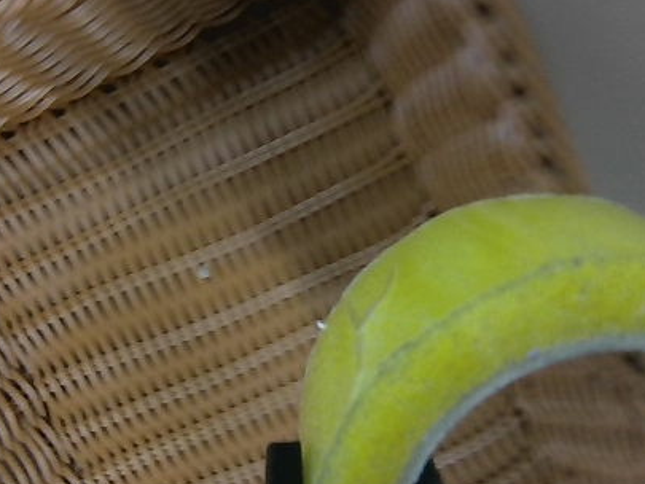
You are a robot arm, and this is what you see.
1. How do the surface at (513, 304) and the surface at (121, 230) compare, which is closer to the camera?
surface at (513, 304)
